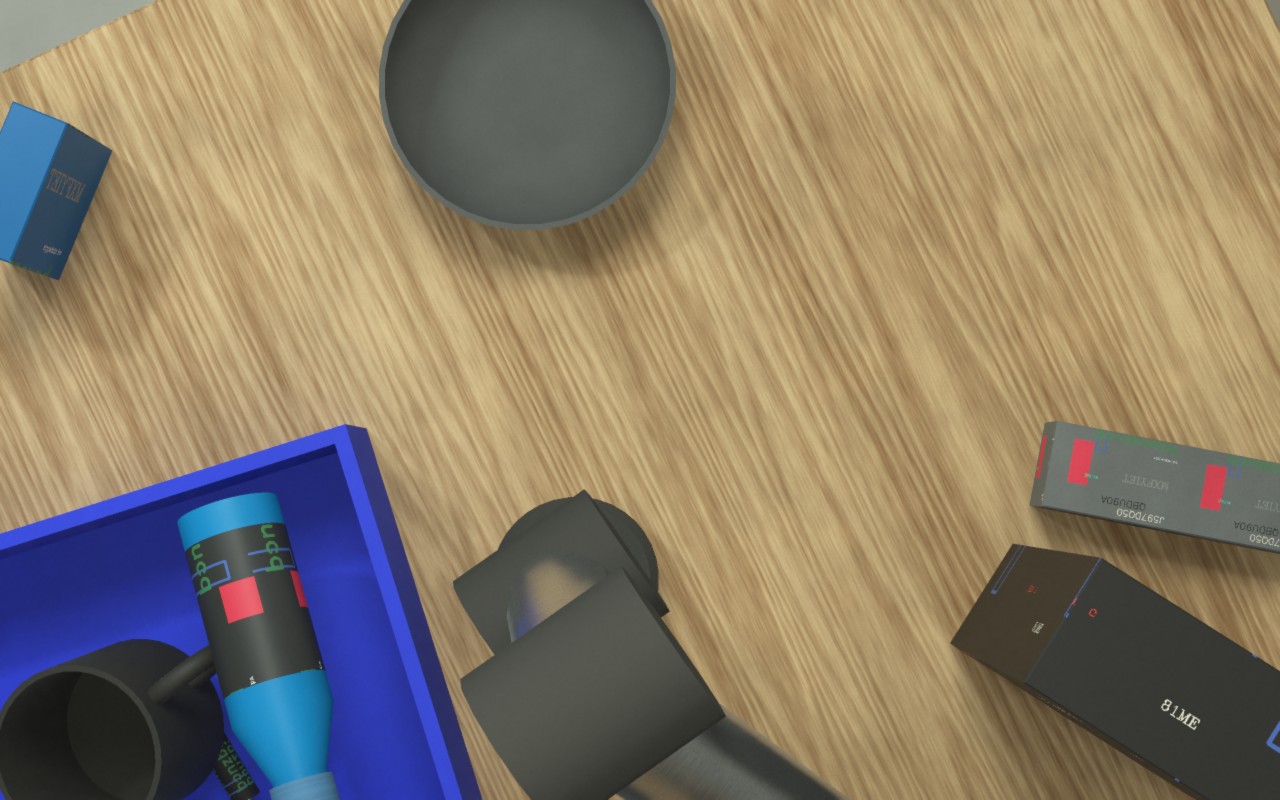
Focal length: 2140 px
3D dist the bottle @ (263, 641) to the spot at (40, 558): 176 millimetres.
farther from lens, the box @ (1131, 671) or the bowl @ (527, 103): The bowl.
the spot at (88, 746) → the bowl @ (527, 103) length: 395 millimetres.
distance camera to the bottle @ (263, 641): 981 millimetres.
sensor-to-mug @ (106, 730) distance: 1078 millimetres.
